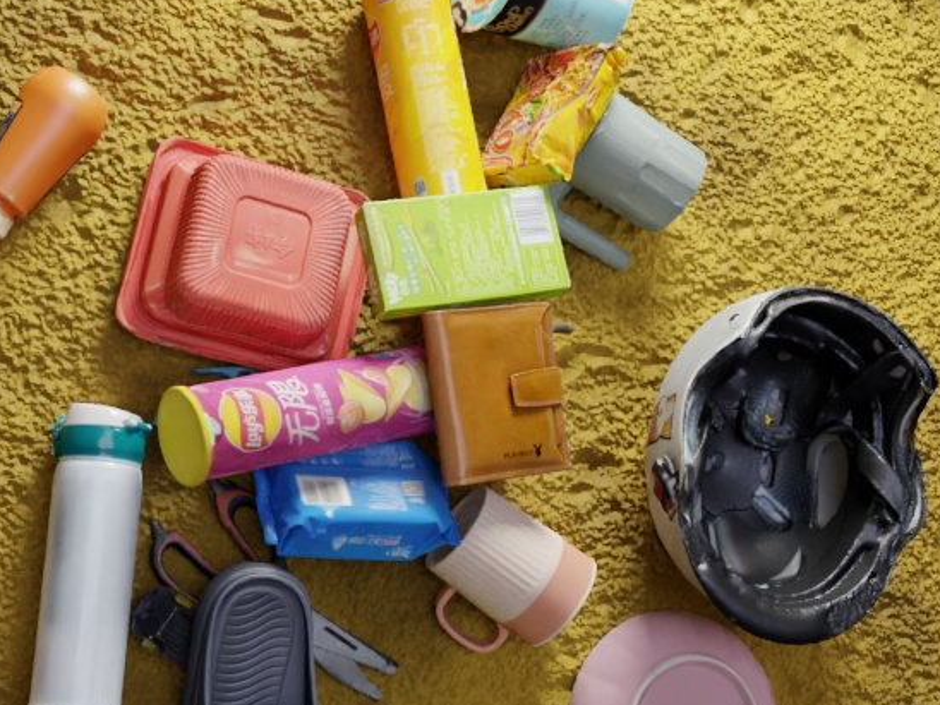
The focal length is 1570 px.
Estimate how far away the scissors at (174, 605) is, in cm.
119.8
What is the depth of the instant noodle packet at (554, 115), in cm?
125.5
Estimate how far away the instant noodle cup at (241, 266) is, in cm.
118.7
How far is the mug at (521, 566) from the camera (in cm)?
122.5
